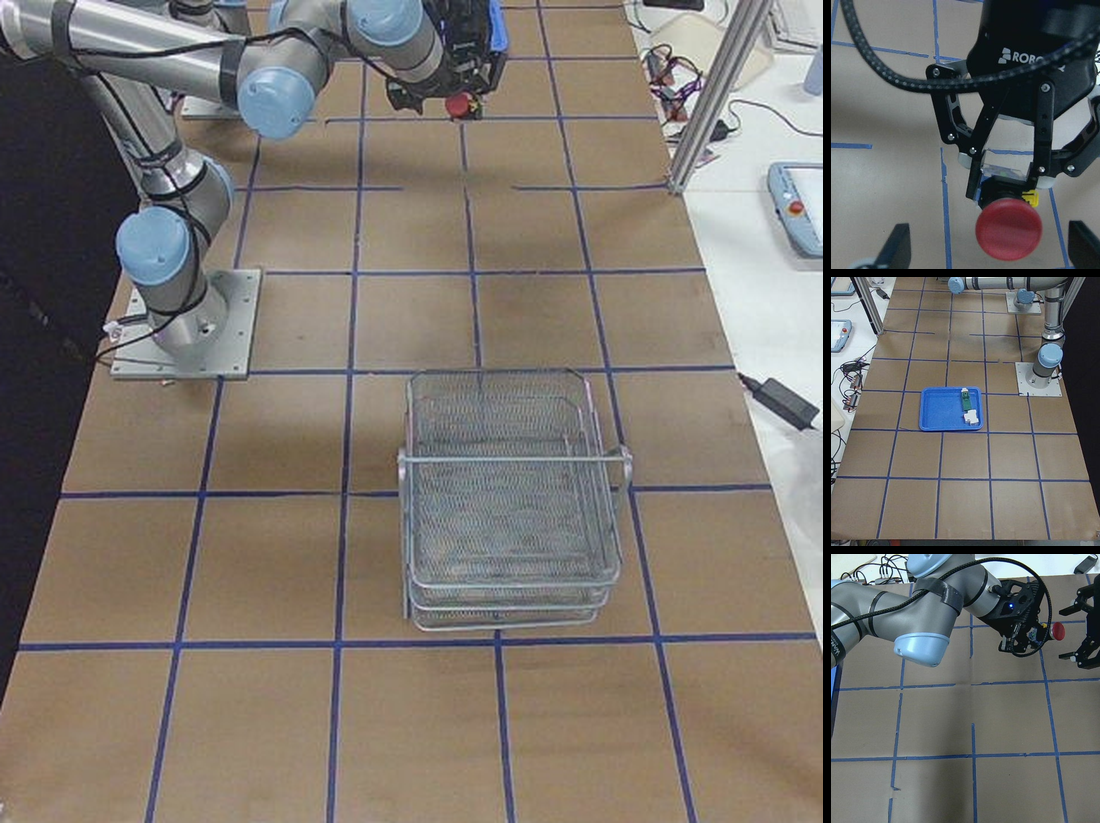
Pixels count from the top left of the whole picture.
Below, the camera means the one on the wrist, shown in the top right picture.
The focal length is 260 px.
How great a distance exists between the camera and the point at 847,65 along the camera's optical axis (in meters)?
0.556

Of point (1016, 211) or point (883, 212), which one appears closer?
point (1016, 211)

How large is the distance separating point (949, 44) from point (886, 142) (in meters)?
0.312

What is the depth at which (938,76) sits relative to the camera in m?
0.185

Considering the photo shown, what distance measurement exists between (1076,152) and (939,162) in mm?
371

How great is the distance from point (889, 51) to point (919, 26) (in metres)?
0.118

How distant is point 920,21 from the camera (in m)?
0.672

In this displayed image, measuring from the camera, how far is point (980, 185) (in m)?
0.197

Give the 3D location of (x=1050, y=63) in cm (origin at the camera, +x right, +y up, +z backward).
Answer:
(4.0, 3.3, -12.2)

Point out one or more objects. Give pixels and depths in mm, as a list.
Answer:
- red cap (1008, 227): 151 mm

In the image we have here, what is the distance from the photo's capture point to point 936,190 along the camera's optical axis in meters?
0.499

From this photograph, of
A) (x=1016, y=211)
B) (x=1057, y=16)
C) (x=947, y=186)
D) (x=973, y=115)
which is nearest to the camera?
(x=1057, y=16)

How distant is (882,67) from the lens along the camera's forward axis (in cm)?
11.7

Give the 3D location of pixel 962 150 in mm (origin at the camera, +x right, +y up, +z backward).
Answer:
(-2, -12, -200)

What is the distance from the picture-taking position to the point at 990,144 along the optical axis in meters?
0.578

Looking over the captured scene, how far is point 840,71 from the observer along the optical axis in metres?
0.545

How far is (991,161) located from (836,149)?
30.3 cm

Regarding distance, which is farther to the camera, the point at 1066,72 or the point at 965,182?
the point at 965,182
